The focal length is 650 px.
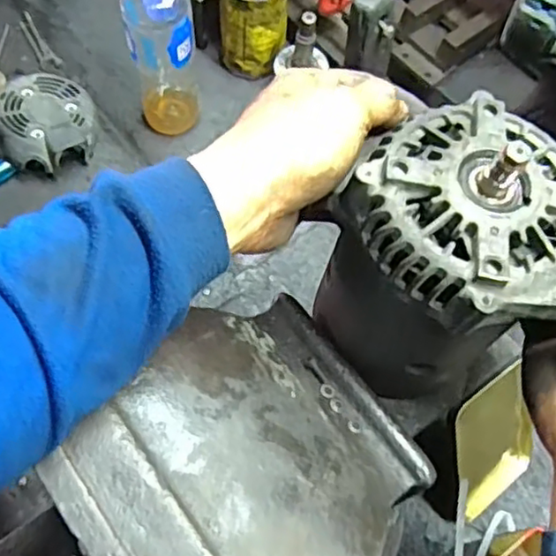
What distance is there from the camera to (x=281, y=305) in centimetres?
43.1

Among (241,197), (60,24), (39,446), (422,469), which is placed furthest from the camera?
(60,24)

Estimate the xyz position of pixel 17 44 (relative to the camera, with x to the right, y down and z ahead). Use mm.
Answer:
(-307, -272, 743)

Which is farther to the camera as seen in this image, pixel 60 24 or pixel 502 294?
pixel 60 24

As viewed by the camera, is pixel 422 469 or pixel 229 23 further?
pixel 229 23

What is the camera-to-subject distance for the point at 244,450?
319 millimetres

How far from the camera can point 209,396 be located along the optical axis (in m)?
0.33

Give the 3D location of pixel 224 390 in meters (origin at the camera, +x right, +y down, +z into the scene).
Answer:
(-0.029, 0.060, 0.338)

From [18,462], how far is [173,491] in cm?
7.2

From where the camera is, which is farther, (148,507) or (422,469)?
(422,469)

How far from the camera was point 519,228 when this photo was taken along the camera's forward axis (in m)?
0.31

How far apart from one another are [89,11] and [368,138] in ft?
1.87

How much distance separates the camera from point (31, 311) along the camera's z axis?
0.24 m

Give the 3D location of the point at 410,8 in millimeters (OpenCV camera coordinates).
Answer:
(187, -387, 978)

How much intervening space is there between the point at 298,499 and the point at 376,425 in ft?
0.32

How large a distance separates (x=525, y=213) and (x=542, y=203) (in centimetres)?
1.0

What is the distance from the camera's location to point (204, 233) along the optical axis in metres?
0.29

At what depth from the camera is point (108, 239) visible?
26.5cm

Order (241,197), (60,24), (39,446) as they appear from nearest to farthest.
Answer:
(39,446)
(241,197)
(60,24)

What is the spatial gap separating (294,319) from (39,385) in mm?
209

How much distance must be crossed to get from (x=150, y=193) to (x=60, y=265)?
0.164 feet

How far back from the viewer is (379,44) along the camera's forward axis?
67.4cm

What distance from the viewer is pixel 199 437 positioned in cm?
31.4
